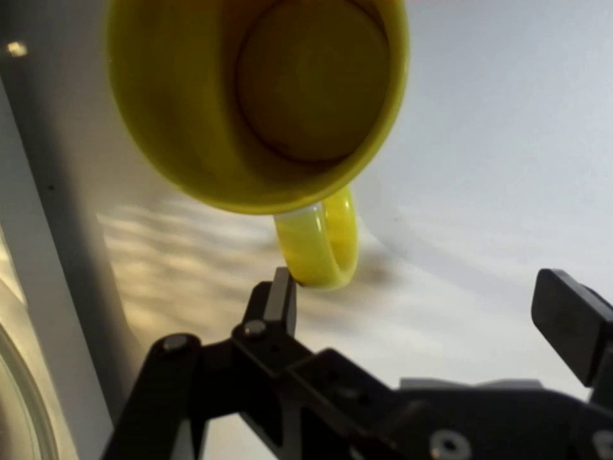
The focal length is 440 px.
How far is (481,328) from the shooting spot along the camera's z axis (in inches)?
8.41

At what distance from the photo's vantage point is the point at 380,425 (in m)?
0.07

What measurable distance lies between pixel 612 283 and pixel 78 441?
276 mm

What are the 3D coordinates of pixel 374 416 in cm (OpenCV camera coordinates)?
(1.2, 3.3, 7.8)

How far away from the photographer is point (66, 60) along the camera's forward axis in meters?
0.23

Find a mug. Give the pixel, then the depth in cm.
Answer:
(321, 84), 20.0 cm

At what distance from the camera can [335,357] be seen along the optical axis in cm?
9.6

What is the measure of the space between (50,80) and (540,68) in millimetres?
235

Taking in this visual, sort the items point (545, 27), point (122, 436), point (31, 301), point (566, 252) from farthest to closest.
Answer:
point (31, 301)
point (566, 252)
point (545, 27)
point (122, 436)

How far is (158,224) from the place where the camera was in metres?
0.24

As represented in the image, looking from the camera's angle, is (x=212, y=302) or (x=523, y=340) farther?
(x=212, y=302)

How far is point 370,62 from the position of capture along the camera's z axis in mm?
193

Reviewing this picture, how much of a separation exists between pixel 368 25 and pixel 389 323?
0.14 meters

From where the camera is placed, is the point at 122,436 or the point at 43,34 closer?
the point at 122,436

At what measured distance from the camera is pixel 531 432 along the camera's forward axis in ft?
0.25

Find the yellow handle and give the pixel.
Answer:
[315,253]

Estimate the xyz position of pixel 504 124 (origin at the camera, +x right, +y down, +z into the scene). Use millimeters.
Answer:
(87, -47, 188)

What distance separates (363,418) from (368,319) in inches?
5.90

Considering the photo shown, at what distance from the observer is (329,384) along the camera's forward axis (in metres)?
0.09
